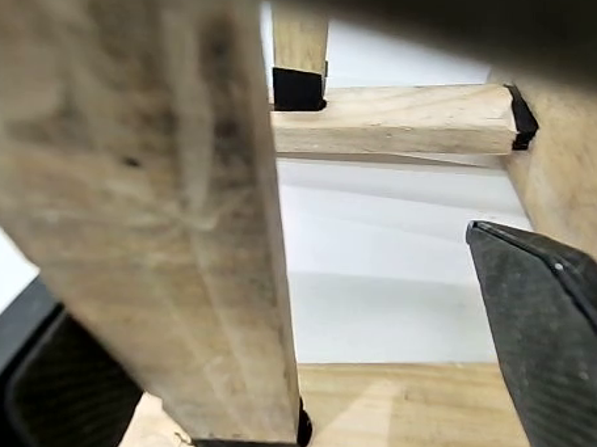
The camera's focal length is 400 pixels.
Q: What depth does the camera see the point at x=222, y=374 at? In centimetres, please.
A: 7.1cm
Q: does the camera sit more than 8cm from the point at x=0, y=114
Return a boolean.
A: false
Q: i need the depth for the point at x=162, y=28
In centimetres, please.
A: 3.9cm
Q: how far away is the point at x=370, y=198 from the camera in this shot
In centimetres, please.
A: 20.5cm
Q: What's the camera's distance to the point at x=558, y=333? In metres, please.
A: 0.059m
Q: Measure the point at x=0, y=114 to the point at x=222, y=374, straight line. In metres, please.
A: 0.049m
